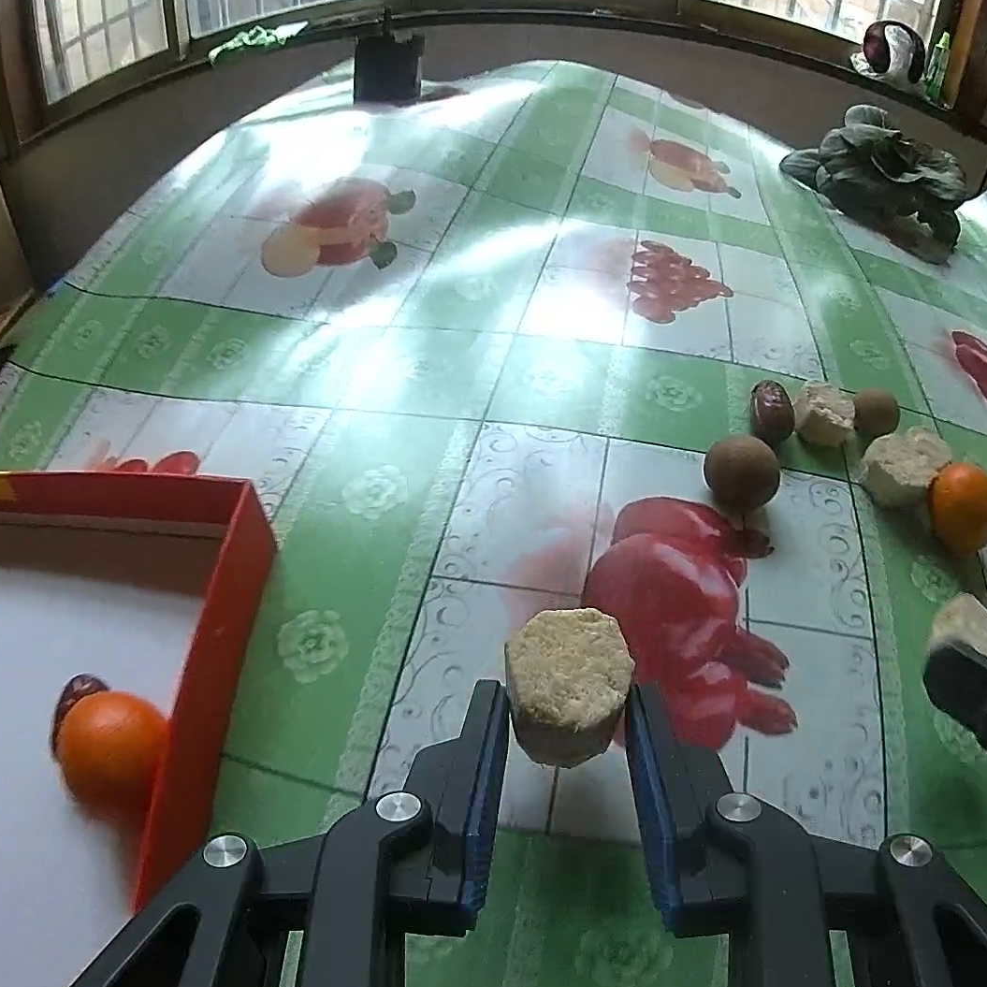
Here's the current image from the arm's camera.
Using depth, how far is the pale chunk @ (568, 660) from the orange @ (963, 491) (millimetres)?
approximately 163 millimetres
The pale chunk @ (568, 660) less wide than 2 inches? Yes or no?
yes
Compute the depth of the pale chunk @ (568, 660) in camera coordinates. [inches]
approximately 4 inches
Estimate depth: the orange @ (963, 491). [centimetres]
approximately 17 centimetres
